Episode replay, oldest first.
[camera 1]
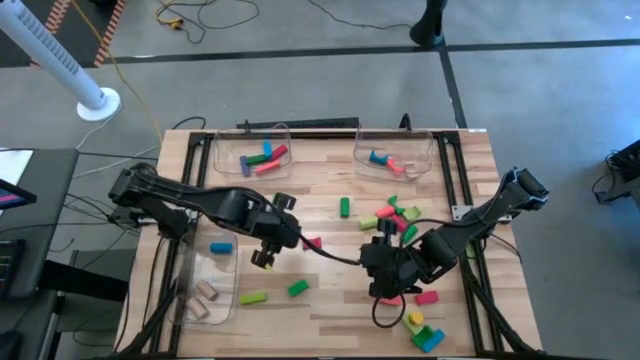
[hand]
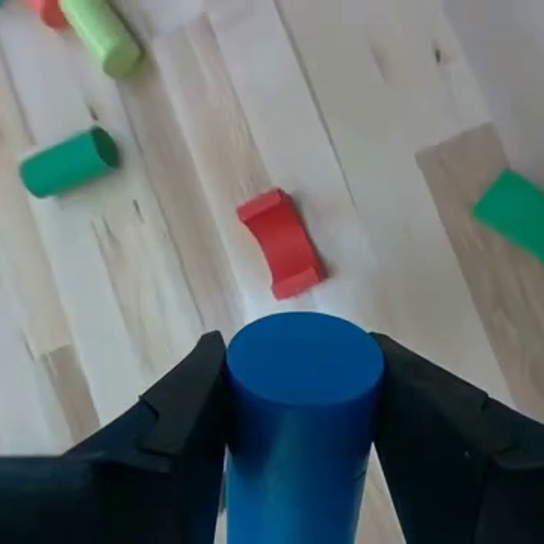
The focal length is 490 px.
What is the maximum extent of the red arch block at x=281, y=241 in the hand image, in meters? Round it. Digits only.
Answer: 0.06
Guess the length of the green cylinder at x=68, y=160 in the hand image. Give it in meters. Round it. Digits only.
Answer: 0.07
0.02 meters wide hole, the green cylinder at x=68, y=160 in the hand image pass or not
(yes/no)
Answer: No
